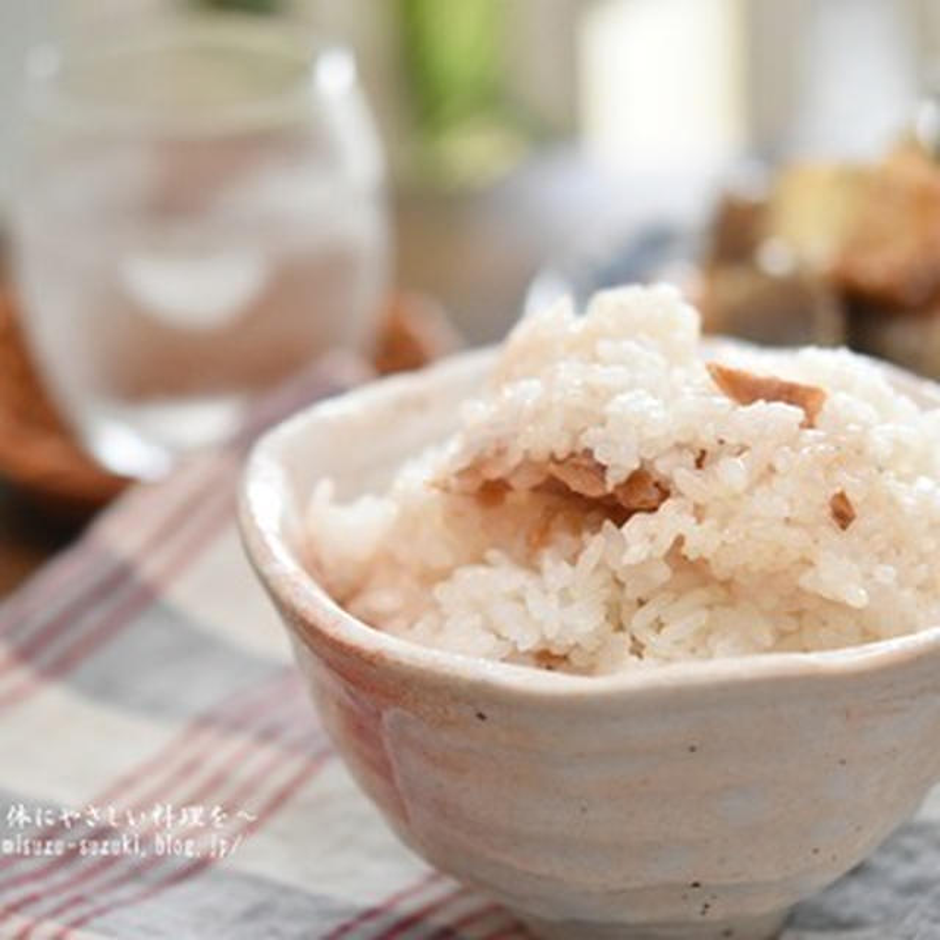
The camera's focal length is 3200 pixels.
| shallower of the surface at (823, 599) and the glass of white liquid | The surface at (823, 599) |
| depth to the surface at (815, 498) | 41.1cm |
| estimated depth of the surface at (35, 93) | 65.2cm |
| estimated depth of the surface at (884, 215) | 63.4cm |
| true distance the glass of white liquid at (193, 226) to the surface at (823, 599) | 26.5cm |
